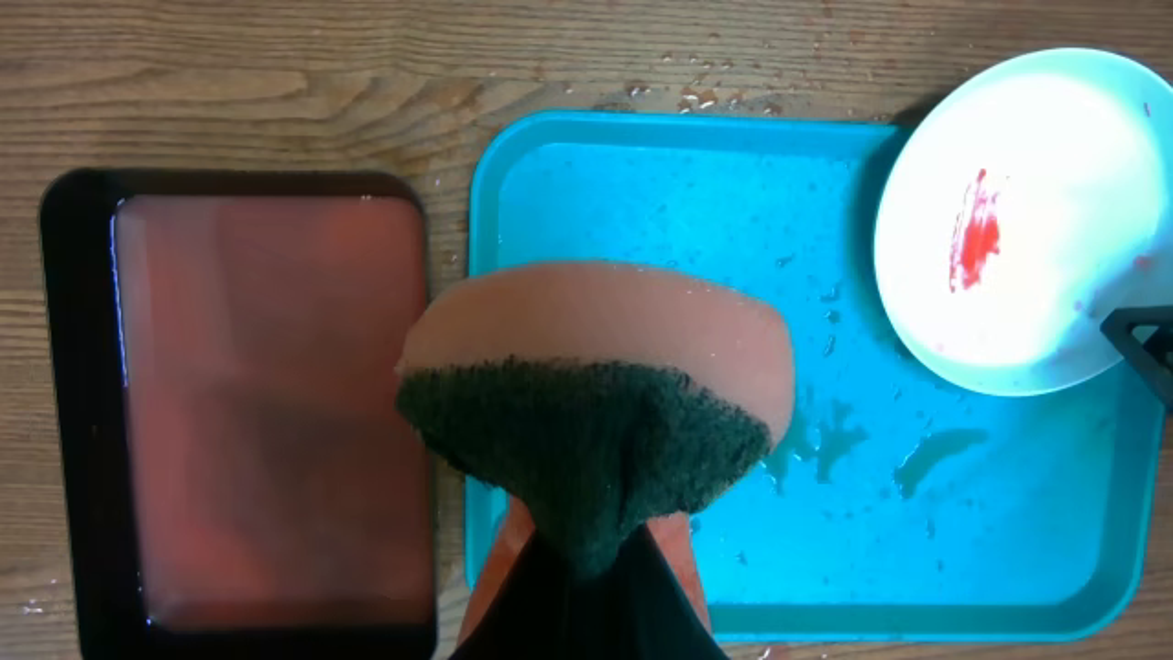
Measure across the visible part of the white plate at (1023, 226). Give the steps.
Actual span ≈ 19.0 cm
Opposite edges: (1023, 55), (1023, 395)
Span in the image = 395 - 55 = 340 px
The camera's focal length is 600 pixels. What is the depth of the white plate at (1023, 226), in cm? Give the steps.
Distance from the camera = focal length · actual span / span in the image = 600 · 19.0 / 340 = 33.5 cm
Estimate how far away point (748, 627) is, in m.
0.36
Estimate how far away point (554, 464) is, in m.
0.07
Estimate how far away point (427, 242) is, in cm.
33.6
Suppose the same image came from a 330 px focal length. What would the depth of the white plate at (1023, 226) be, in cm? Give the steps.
Distance from the camera = focal length · actual span / span in the image = 330 · 19.0 / 340 = 18.4 cm
